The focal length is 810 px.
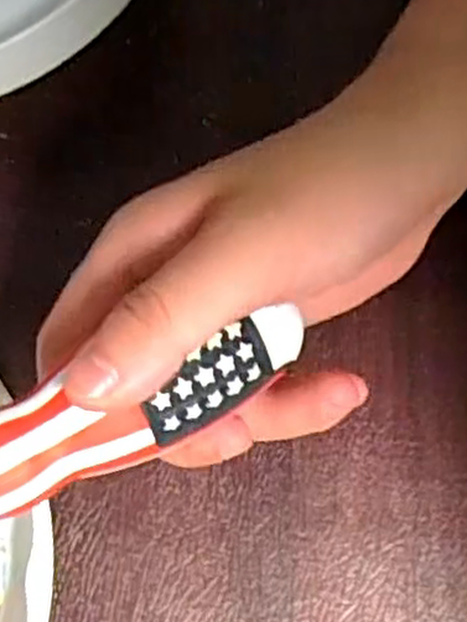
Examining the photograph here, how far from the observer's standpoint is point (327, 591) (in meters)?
0.282

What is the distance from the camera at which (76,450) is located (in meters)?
0.189

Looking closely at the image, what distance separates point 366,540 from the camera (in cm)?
28.8

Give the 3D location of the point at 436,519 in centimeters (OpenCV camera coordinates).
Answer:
(6.9, 7.2, 29.1)

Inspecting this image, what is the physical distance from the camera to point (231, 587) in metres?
0.281

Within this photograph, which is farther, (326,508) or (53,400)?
(326,508)

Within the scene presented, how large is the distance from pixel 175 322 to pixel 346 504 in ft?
0.450

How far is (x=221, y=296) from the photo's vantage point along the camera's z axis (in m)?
0.184

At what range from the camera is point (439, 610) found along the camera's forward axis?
28.3cm

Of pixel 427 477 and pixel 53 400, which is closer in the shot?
pixel 53 400

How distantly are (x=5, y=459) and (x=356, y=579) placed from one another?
147 millimetres

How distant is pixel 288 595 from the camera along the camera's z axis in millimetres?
281

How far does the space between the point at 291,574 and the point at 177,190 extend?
0.481 feet

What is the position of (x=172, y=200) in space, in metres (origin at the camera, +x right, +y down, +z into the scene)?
(-0.016, -0.028, 0.205)

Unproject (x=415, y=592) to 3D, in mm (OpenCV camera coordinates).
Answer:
(60, 95, 284)

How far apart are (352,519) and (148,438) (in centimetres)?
12.1

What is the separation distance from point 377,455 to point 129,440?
12.9 centimetres

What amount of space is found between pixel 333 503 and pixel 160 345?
13.5cm

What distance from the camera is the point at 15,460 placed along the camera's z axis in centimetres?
18.6

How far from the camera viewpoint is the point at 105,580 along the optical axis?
278mm
